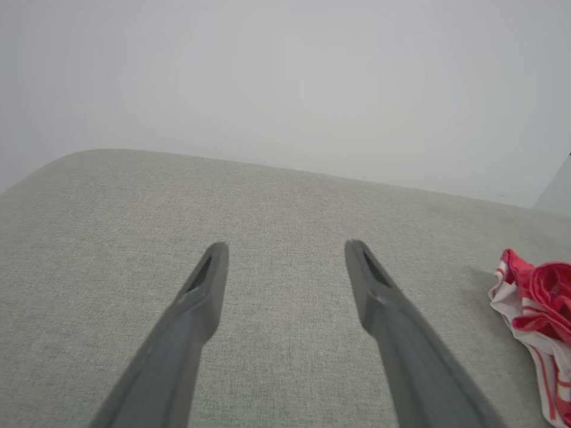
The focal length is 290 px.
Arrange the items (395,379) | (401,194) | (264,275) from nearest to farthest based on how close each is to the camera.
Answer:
(395,379), (264,275), (401,194)

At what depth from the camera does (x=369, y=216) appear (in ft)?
1.222

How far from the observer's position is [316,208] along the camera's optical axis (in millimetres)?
373

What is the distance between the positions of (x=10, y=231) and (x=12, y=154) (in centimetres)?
47.6

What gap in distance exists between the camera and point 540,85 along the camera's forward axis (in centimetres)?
58.2

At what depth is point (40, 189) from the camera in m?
0.352

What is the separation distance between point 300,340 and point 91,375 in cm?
13.8

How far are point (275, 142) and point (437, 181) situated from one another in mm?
401

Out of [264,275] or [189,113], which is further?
[189,113]

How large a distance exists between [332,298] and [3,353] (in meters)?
0.234

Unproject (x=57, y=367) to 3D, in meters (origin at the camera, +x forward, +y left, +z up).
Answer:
(0.184, 0.143, -0.097)

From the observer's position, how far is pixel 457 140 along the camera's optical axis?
25.38 inches

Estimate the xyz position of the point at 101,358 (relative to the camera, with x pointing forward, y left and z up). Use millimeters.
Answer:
(192, 119, -94)

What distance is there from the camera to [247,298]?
244mm

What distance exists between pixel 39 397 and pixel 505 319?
1.168ft

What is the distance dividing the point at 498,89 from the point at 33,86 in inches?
36.11

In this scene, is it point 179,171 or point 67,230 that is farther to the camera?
point 179,171

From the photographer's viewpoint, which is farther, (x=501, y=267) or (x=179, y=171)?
(x=179, y=171)

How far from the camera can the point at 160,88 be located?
550 millimetres

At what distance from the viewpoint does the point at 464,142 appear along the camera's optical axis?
648 mm

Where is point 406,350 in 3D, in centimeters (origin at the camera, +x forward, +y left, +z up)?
(6.6, -2.7, -3.0)

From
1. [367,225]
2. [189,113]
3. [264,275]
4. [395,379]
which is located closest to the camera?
[395,379]

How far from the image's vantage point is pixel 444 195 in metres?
0.486
